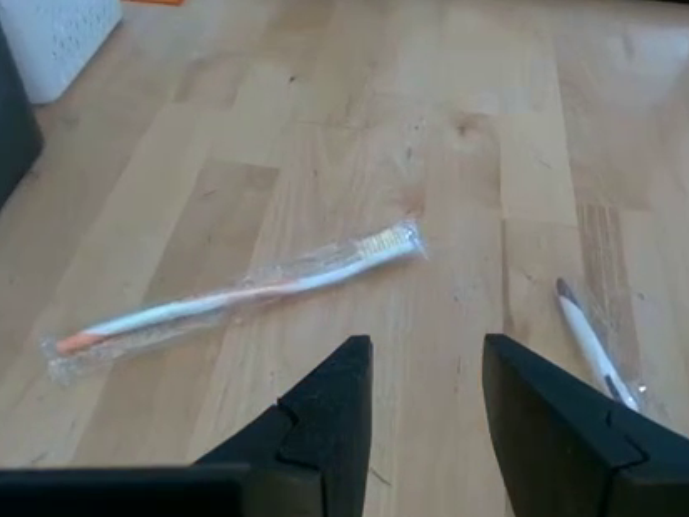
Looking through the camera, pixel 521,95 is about 0.394 metres away.
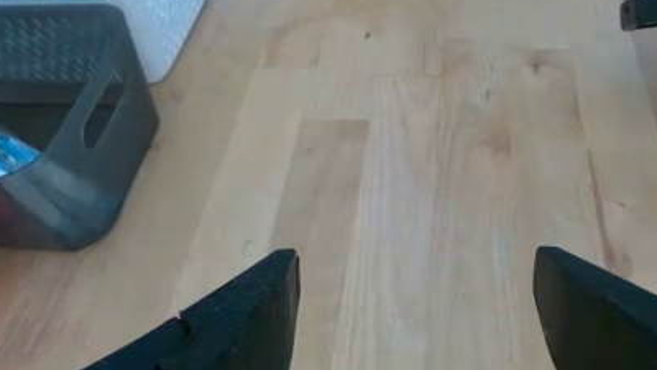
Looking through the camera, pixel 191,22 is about 0.446 metres away.
